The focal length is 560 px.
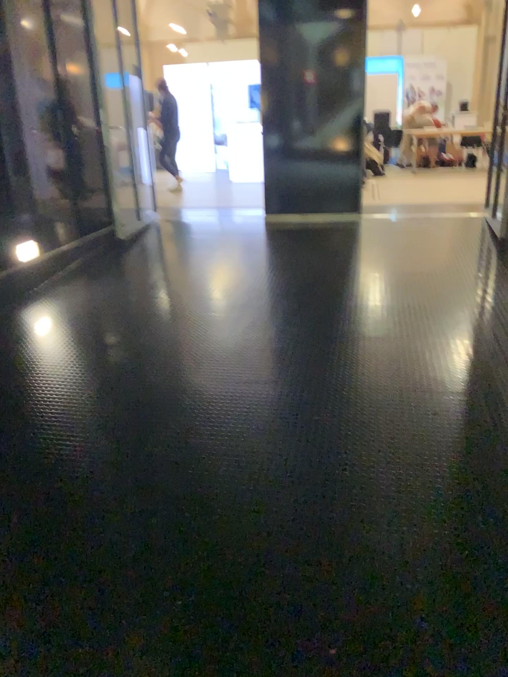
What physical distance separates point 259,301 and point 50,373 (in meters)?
1.54

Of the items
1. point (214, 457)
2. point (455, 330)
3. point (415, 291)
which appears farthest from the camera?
point (415, 291)

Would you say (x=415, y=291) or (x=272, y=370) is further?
(x=415, y=291)

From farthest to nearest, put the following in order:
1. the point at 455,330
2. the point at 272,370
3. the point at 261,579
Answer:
the point at 455,330, the point at 272,370, the point at 261,579

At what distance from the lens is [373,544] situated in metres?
1.92

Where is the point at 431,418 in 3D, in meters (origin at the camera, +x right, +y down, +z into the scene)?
(0.81, 0.37, 2.60)

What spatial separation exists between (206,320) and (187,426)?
4.20 ft

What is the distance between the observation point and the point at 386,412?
2666 mm

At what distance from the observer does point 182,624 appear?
1.68 meters

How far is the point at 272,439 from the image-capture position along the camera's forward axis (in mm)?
2514

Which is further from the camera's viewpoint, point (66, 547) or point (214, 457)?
point (214, 457)

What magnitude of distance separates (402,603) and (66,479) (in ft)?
4.58

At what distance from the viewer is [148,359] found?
130 inches

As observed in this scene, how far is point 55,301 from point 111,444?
85.6 inches

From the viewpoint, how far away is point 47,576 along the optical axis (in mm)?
1861

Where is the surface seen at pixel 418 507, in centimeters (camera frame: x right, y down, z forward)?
(60, 63, 208)

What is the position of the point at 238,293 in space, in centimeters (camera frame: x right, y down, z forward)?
(-13, -32, 423)

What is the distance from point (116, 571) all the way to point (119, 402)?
3.73 ft

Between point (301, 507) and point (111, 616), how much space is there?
756 millimetres

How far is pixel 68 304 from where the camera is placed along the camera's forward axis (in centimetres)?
429

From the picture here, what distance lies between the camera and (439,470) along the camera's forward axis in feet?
7.41

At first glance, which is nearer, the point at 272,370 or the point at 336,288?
the point at 272,370

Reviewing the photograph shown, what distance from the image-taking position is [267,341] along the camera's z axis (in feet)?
11.3
